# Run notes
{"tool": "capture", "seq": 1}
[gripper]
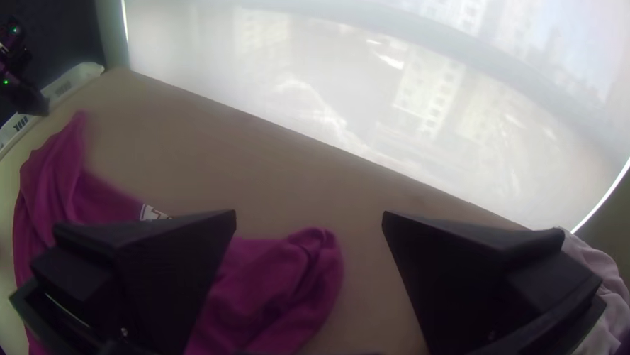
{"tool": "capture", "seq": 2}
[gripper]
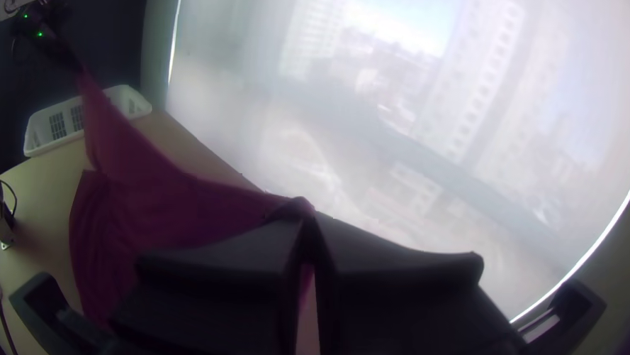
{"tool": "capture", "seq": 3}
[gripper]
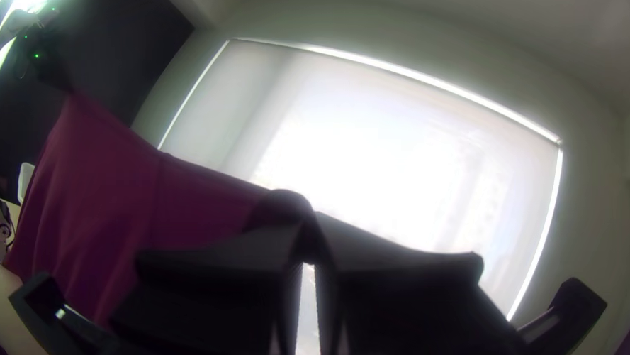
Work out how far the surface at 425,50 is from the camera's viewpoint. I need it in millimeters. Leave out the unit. 931
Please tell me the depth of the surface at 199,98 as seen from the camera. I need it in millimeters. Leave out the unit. 1259
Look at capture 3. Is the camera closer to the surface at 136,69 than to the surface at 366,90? No.
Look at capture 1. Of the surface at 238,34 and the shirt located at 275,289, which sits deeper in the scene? surface at 238,34
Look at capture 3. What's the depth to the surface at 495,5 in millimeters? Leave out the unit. 680
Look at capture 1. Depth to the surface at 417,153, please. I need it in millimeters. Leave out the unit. 534
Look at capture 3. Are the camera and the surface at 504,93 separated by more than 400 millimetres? Yes.
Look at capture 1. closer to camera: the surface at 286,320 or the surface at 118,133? surface at 286,320
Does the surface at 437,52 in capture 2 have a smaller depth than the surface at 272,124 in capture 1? No.
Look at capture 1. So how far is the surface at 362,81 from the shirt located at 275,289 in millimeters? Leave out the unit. 448
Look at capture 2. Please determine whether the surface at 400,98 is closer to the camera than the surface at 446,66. No.
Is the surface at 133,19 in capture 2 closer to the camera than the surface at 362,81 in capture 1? No.
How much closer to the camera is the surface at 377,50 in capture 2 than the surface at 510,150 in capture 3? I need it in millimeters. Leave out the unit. 199
